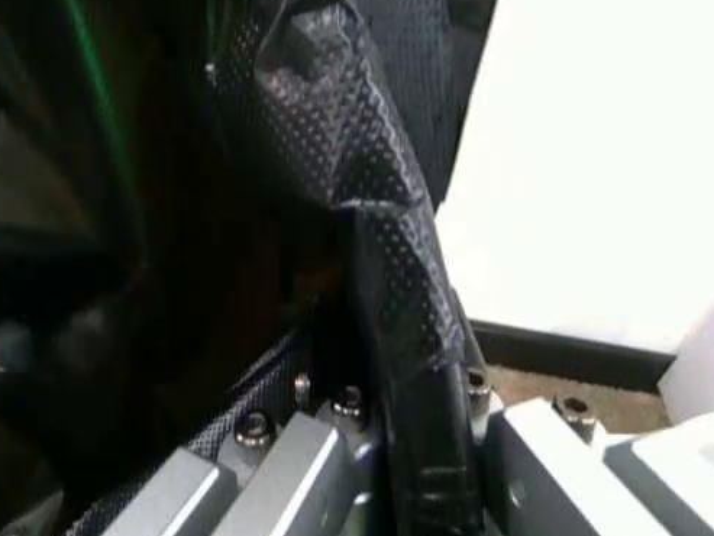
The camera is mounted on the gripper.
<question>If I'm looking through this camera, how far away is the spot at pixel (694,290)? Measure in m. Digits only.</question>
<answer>0.537</answer>
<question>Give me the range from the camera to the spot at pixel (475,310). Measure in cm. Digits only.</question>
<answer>55.9</answer>
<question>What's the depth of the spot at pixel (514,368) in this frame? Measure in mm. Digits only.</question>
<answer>612</answer>
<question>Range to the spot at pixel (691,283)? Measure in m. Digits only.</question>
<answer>0.532</answer>
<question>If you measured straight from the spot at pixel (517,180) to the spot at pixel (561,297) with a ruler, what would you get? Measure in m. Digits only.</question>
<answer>0.142</answer>
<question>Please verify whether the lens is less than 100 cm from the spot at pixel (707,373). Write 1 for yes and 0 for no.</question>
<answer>1</answer>
